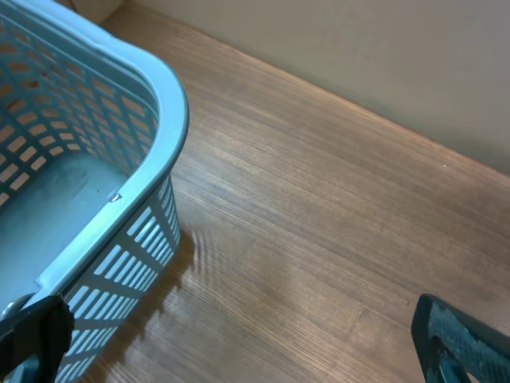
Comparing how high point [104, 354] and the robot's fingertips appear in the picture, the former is lower.
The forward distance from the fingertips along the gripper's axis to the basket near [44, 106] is 345 millimetres.
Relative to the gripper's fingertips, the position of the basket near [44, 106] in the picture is higher.
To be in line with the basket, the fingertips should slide 239 millimetres left.
